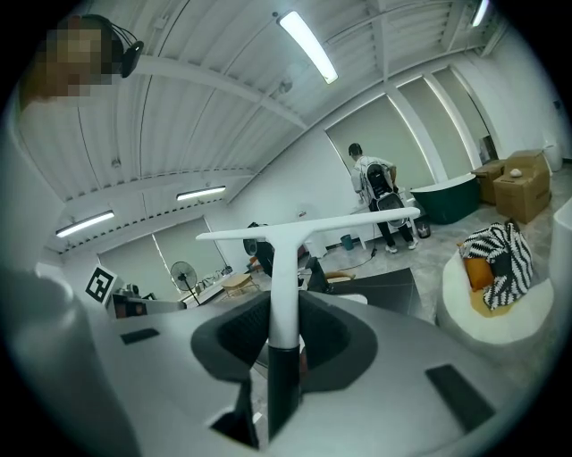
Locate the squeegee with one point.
<283, 269>
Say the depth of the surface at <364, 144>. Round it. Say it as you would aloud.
two hundred twenty centimetres
